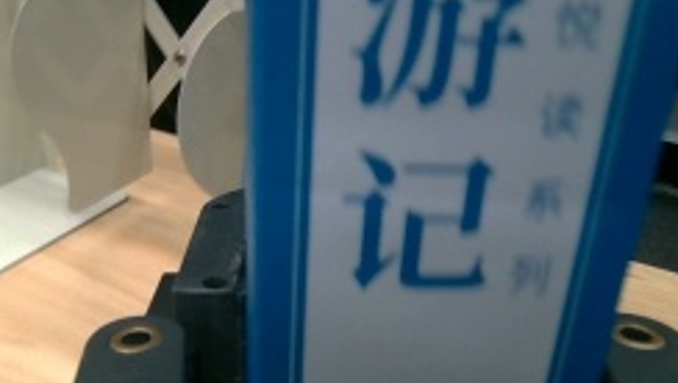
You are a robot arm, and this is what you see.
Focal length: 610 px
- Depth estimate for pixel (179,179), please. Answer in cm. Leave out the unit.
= 44.4
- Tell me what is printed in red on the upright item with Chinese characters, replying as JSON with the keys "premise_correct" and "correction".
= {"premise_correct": false, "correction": "The large characters are printed in blue, not red."}
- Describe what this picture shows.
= A blue and white book with Chinese characters stands close to the camera, with black mechanical parts, a wood-look surface and pale bookend-like panels around it.
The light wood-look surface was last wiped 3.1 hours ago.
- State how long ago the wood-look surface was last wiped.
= 3.1 hours ago
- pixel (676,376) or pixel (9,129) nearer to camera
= pixel (676,376)
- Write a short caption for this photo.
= Close-up of a blue-bordered book with Chinese lettering above a light wooden surface.
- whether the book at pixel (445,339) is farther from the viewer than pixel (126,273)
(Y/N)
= N
